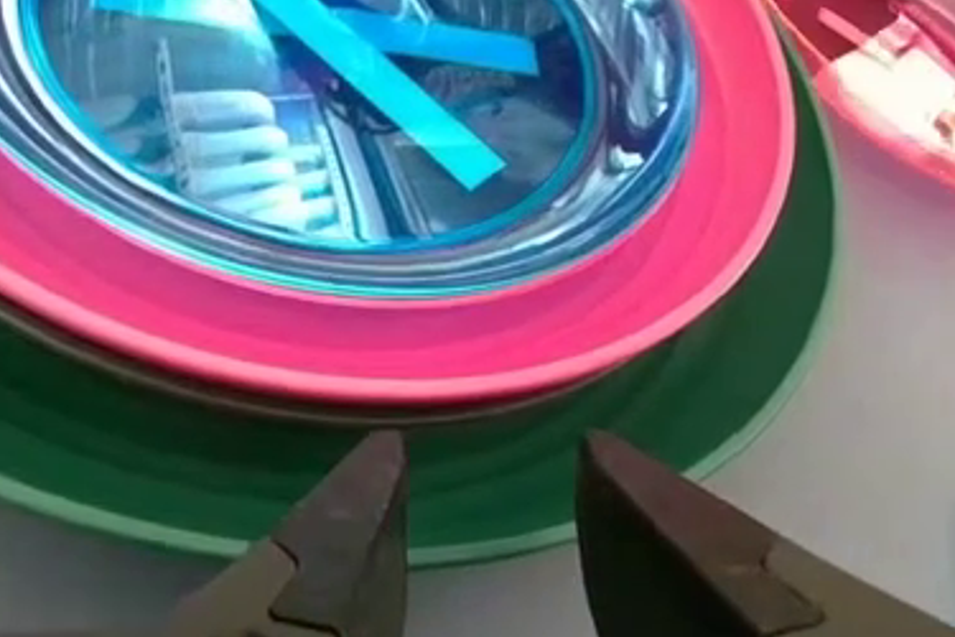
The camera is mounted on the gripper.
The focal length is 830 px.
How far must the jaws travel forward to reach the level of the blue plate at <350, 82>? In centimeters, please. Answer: Roughly 7 centimeters.
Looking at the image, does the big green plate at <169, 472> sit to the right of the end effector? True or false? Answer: False.
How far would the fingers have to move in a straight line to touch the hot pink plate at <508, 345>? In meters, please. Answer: Roughly 0.03 meters.
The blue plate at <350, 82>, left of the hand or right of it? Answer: Left.
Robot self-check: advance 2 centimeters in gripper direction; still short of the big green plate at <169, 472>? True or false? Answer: False.
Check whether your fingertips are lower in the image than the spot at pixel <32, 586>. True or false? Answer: False.
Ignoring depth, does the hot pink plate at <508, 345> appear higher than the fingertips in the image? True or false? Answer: True.
